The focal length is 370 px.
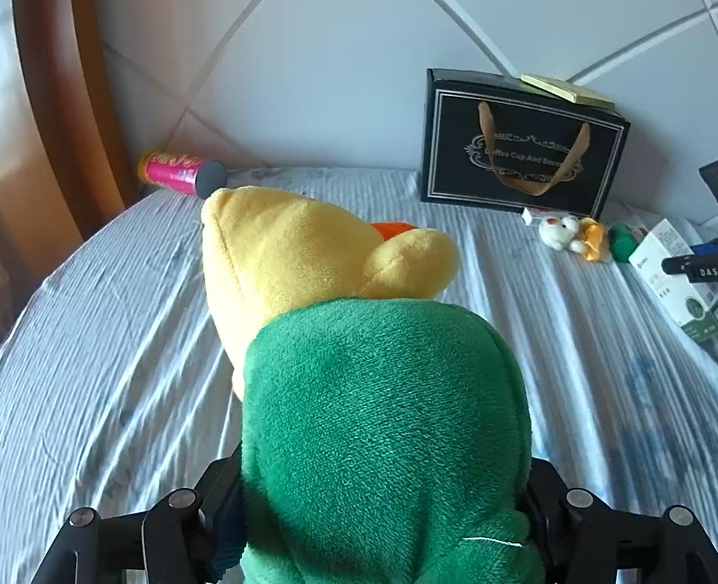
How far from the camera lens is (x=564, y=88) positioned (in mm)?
381

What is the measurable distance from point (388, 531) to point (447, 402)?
0.031 m

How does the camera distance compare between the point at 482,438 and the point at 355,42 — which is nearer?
the point at 482,438

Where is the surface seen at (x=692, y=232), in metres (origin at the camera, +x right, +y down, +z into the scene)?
(0.628, -0.133, 0.494)

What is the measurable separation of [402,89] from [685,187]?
1.876 ft

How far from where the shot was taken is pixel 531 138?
1.385 ft

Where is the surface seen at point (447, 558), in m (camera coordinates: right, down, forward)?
(0.018, 0.055, 0.062)

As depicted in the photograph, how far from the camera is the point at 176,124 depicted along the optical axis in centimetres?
60.2

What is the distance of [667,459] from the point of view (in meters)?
0.228

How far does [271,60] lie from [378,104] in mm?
192

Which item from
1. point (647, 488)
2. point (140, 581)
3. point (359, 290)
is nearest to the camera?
point (359, 290)

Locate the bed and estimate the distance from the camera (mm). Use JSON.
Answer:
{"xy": [86, 366], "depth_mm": 333}

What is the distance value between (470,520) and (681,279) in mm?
429

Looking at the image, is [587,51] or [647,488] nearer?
[647,488]

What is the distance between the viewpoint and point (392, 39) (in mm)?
469

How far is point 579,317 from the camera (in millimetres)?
358

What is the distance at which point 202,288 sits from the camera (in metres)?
0.410

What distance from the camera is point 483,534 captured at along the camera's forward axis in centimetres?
6.2
